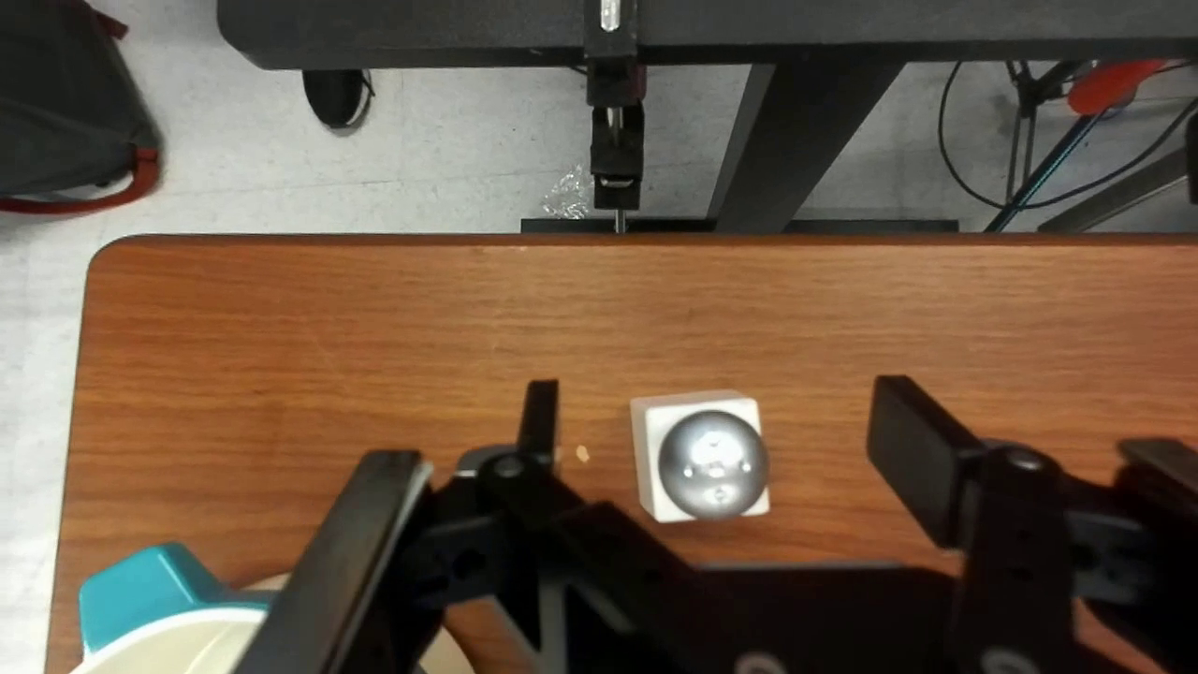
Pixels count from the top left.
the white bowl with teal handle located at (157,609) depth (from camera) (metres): 0.183
